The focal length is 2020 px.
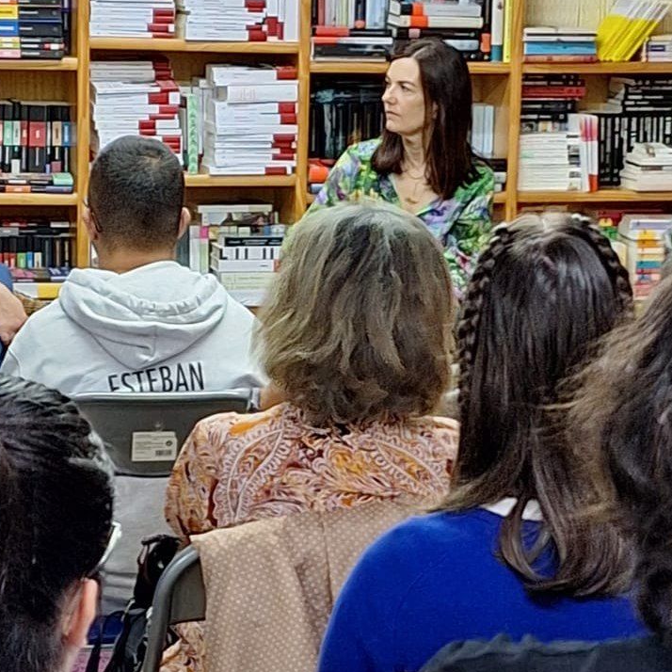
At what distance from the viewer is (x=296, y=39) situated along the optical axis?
6.14 m

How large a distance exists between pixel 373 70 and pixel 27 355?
9.33 ft

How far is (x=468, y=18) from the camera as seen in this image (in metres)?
6.22

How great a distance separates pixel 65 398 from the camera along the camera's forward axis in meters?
1.65

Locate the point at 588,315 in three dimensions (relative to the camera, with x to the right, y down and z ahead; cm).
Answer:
(26, -2, 206)

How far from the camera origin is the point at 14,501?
1.54 meters

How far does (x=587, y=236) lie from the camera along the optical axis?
83.5 inches

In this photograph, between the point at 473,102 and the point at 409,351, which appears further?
the point at 473,102

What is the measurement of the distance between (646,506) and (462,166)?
374 centimetres

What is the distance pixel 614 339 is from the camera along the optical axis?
1556mm

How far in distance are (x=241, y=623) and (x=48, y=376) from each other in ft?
4.09

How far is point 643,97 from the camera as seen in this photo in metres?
6.42

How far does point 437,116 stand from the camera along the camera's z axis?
16.8 feet

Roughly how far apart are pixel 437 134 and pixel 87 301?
1765mm

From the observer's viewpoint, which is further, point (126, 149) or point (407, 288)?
point (126, 149)

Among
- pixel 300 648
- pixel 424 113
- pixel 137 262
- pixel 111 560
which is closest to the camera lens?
pixel 300 648

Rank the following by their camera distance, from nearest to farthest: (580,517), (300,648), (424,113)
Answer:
(580,517)
(300,648)
(424,113)

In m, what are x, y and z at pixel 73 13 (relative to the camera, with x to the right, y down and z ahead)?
(-0.78, -0.96, 6.08)

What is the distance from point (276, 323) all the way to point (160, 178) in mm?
1266

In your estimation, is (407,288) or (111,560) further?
(111,560)

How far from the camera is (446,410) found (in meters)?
2.78

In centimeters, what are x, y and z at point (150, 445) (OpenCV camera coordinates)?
(-29, 17, 319)

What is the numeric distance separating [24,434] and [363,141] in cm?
474
